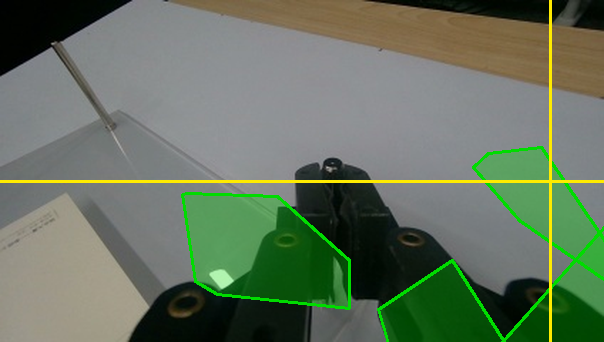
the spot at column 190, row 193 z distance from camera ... 186 millimeters.
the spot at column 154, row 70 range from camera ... 294 millimeters.
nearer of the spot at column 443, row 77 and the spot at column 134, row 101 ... The spot at column 443, row 77.
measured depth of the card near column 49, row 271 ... 172 millimeters.
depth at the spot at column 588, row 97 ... 168 millimeters.
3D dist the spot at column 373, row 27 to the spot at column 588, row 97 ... 173 millimeters.
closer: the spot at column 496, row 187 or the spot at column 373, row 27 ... The spot at column 496, row 187.
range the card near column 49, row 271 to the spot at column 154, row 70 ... 195 millimeters.
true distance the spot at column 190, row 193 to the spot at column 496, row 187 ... 164 millimeters.
